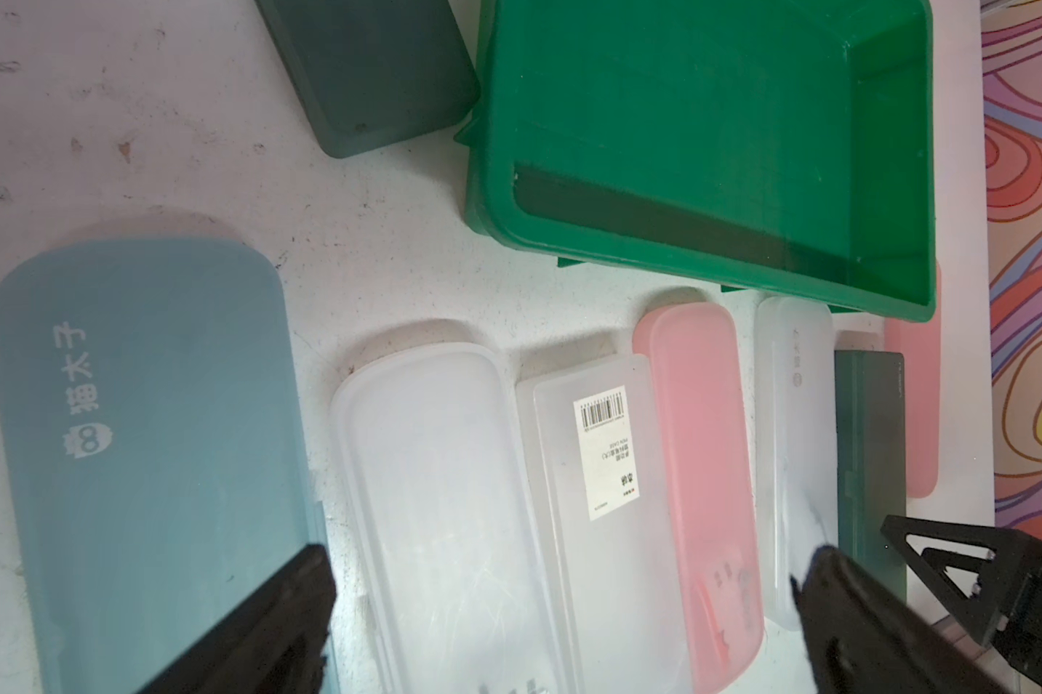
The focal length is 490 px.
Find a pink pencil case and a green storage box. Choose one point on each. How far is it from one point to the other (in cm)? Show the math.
Pink pencil case: pixel (687, 336), depth ≈ 29.1 cm
Green storage box: pixel (696, 131), depth ≈ 32.0 cm
Difference in the image plane ≈ 12.5 cm
Depth difference = 32.0 - 29.1 = 2.9 cm
Distance = sqrt(difference in the image plane^2 + depth difference^2) = sqrt(12.5^2 + 2.9^2) = 12.8 cm
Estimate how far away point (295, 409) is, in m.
0.178
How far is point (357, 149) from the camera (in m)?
0.197
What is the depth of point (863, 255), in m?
0.405
